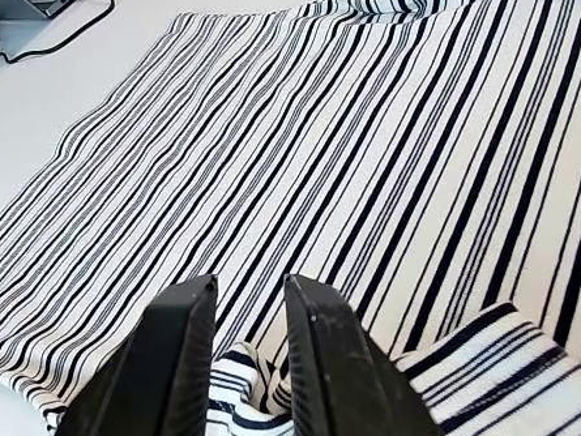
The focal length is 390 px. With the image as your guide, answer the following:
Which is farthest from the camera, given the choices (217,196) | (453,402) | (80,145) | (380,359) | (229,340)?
(80,145)

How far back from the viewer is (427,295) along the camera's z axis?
15.2cm

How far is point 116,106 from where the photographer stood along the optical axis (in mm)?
342

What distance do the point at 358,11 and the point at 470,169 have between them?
6.88 inches

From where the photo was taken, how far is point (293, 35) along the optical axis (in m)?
0.316

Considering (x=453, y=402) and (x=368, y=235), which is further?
(x=368, y=235)

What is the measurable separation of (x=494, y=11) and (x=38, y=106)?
1.313 ft

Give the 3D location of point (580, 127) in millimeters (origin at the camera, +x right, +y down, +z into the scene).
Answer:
(121, -37, 181)

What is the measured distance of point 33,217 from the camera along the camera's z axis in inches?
10.97

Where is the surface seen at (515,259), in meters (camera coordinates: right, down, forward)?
(0.082, 0.016, 0.151)

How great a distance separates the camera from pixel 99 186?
275 millimetres

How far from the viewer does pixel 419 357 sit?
0.127 m

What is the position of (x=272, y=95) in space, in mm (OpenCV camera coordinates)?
(-13, -80, 275)

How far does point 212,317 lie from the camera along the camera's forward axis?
8.7 centimetres

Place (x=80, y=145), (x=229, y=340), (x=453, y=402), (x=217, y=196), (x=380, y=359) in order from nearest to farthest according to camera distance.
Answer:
(x=380, y=359) < (x=453, y=402) < (x=229, y=340) < (x=217, y=196) < (x=80, y=145)

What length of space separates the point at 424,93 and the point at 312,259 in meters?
0.115

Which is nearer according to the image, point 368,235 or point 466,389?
point 466,389

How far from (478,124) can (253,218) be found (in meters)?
0.116

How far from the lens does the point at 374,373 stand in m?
0.061

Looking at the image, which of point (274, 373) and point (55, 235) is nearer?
point (274, 373)

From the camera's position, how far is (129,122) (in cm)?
31.9

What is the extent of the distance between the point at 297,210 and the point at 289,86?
0.359 feet

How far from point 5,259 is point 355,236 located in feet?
0.777
